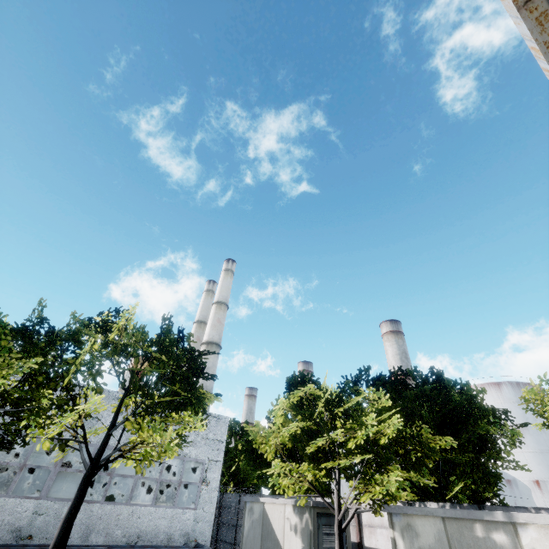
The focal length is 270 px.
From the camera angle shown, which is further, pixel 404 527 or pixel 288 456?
pixel 288 456

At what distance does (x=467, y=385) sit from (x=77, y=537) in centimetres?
2141

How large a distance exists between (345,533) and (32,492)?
15.3 metres

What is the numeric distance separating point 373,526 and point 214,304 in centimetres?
3018

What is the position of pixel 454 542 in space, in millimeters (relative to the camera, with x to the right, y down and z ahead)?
(4739, 7069, 7238)

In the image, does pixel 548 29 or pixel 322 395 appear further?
pixel 322 395

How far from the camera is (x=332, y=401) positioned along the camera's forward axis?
9570mm

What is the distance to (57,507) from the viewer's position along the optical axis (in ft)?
43.7

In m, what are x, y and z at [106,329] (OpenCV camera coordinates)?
(-7.39, 2.44, 12.09)

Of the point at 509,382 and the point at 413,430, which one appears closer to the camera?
the point at 413,430

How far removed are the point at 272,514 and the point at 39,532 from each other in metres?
10.7

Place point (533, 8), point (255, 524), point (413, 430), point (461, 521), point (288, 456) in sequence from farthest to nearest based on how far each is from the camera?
point (288, 456) → point (255, 524) → point (413, 430) → point (461, 521) → point (533, 8)

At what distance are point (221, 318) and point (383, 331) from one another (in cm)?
4971

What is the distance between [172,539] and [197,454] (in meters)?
4.06

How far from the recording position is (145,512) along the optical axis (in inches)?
592

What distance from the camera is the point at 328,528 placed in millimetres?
11133

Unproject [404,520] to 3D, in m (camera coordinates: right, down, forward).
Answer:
(3.96, 7.48, 8.36)

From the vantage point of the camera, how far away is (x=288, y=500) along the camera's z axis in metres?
12.2

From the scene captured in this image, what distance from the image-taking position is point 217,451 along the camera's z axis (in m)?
18.6

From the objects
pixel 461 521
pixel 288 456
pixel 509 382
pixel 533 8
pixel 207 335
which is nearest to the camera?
pixel 533 8

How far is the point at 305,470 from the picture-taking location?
1035cm

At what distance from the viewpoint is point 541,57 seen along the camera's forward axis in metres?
5.22

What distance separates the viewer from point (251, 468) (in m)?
27.5
